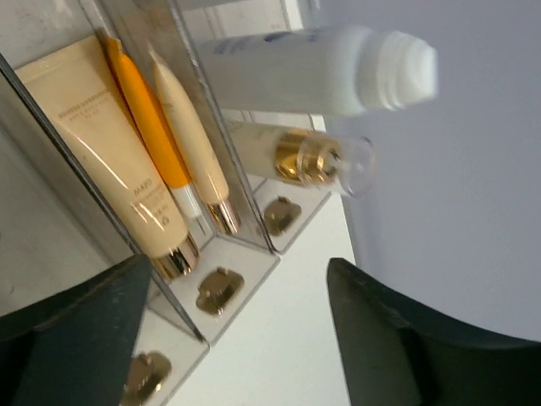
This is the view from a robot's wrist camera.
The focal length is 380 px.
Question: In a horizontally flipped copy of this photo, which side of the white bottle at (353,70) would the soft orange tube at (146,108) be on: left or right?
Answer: Right

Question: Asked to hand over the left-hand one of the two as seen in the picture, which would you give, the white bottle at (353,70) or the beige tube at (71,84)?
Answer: The beige tube

